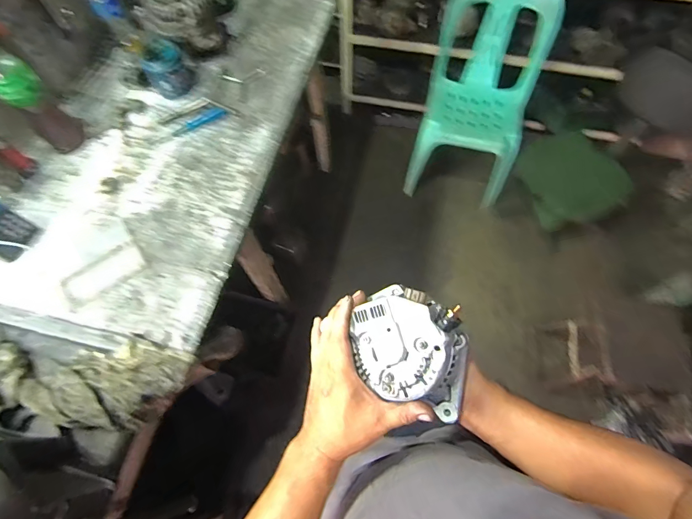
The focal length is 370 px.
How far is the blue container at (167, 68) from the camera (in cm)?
92.4
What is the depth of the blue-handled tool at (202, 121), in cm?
91.4
